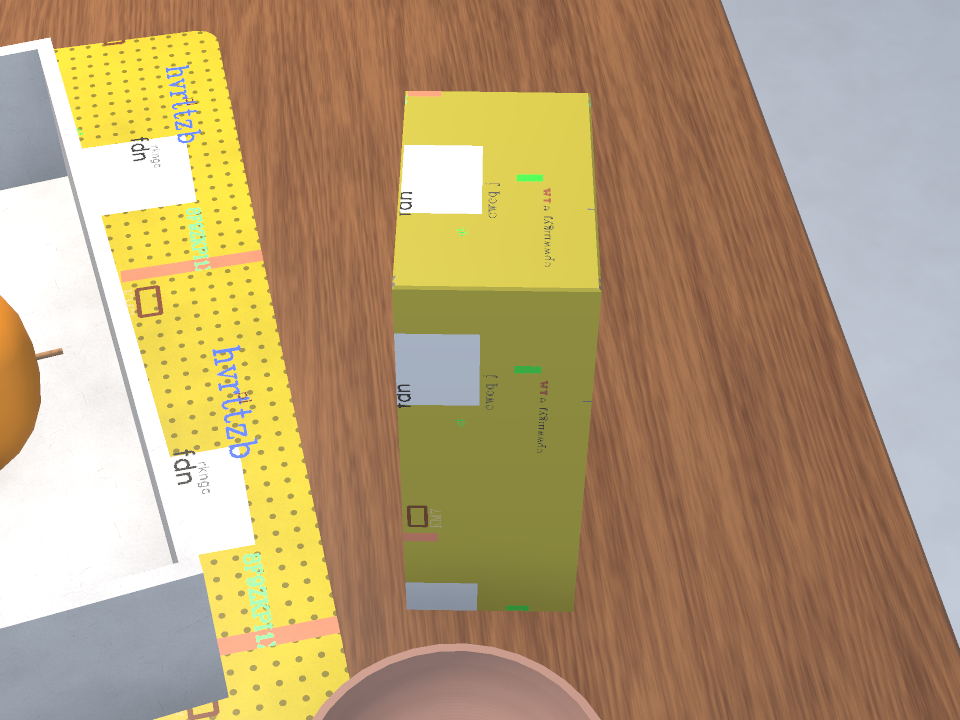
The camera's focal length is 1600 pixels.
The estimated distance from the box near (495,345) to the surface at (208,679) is 16.4 cm.
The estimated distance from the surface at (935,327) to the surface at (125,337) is 122.4 cm.
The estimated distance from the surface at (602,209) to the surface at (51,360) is 25.5 cm.
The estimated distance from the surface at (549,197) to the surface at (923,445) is 112.8 cm.
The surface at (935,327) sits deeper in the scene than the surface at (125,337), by 106.9 cm.
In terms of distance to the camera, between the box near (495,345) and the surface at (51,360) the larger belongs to the surface at (51,360).
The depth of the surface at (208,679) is 54.8 cm.
